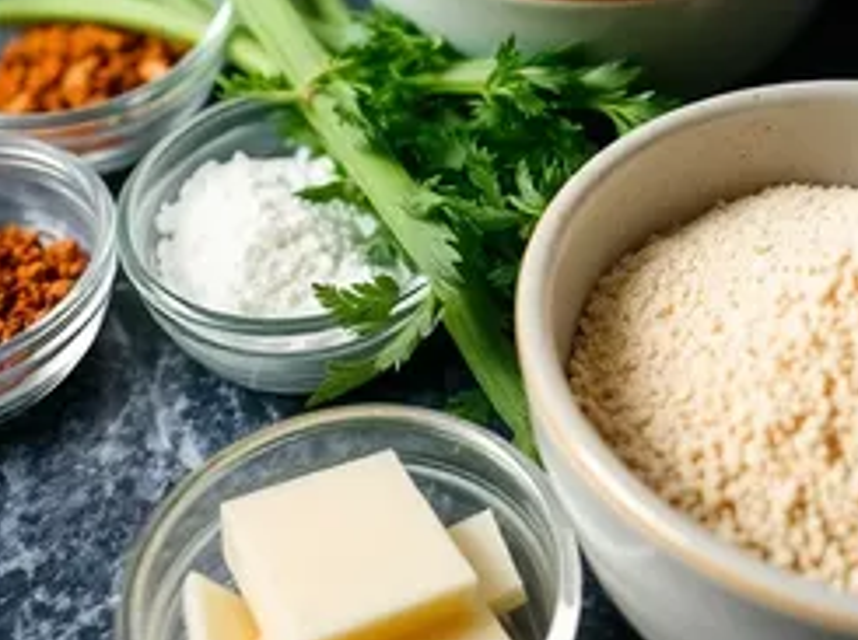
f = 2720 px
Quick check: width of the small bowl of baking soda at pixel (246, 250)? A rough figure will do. approx. 7 cm
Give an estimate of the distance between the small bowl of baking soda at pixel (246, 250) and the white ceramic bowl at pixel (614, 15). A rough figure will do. approx. 10 cm
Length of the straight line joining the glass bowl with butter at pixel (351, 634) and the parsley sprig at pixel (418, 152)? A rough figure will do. approx. 14 cm
